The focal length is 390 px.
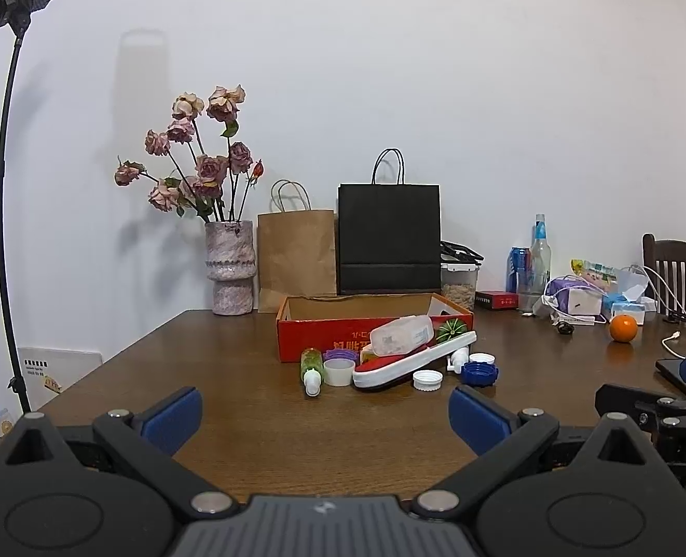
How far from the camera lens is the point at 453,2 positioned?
3.147 ft

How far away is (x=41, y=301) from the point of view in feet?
3.407

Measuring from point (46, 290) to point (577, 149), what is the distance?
1813 millimetres

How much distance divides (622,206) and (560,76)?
47.9 centimetres

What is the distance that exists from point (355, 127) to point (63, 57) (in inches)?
42.61

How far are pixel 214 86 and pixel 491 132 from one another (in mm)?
814

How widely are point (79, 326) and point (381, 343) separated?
1061 mm

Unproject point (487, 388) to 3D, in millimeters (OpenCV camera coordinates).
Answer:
(198, 148, 487)

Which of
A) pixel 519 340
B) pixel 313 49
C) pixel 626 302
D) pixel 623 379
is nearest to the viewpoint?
pixel 623 379

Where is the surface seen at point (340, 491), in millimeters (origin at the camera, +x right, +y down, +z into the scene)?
(-1, 177, 289)

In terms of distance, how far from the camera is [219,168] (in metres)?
0.821

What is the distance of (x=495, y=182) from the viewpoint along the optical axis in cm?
103.7

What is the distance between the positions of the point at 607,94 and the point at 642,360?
0.996 meters

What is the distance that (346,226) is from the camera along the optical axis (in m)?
0.941

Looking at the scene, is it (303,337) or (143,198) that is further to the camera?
(143,198)

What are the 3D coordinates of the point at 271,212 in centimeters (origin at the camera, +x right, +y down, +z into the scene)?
(-19.4, -17.9, 103.1)

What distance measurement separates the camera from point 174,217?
40.41 inches

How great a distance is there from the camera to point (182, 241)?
1037 mm

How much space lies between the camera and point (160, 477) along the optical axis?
6.2cm

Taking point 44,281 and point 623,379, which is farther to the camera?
point 44,281

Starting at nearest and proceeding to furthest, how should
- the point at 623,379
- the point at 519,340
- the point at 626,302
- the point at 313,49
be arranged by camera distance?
the point at 623,379, the point at 519,340, the point at 626,302, the point at 313,49

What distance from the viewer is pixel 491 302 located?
0.970 m

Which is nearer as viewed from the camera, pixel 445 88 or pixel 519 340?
pixel 519 340
